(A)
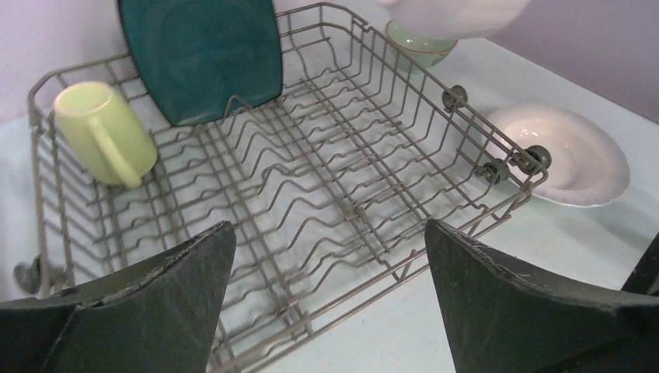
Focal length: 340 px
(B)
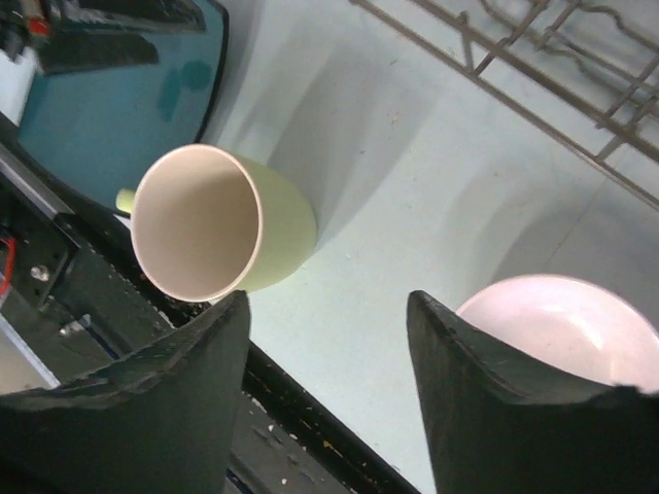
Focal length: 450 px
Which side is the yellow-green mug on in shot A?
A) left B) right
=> A) left
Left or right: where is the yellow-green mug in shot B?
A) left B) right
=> A) left
